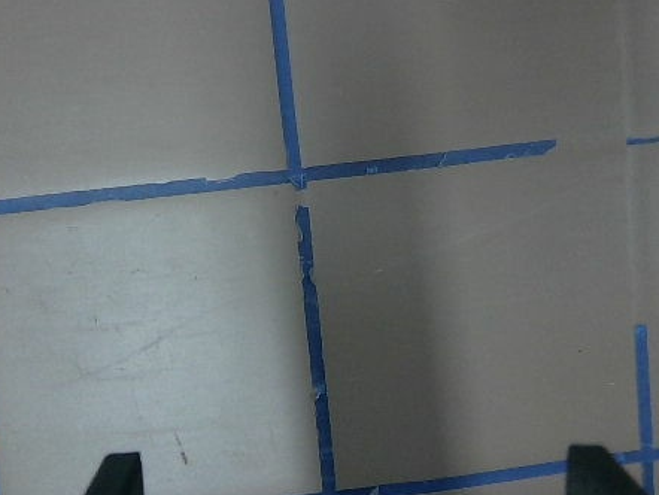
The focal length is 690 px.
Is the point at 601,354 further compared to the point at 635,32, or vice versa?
the point at 601,354

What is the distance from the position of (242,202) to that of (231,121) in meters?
0.057

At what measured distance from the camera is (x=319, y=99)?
18.74 inches

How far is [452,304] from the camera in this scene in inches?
20.06

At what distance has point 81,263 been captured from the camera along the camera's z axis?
47.7 centimetres

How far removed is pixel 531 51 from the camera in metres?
0.486

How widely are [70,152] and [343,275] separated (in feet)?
0.684

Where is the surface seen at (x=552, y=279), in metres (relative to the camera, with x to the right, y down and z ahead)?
(0.163, 0.023, 0.514)

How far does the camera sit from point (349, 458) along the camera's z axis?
52.0 centimetres

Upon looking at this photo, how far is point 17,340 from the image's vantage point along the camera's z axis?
0.481 metres

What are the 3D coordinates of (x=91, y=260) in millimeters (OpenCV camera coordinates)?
(-167, 9, 477)

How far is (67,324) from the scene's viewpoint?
0.483 meters

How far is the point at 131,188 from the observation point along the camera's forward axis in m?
0.473

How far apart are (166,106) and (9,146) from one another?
11.0 centimetres

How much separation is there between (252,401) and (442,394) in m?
0.139

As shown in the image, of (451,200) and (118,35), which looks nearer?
(118,35)

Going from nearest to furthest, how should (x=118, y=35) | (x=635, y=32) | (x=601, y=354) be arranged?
(x=118, y=35), (x=635, y=32), (x=601, y=354)

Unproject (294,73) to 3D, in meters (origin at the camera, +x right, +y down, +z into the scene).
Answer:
(-0.024, -0.120, 0.471)

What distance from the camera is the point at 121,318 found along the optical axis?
486 millimetres

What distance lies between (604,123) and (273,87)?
0.238 meters

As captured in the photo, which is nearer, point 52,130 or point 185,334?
point 52,130

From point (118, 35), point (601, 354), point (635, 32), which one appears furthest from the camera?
point (601, 354)

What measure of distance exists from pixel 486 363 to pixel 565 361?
0.060 meters
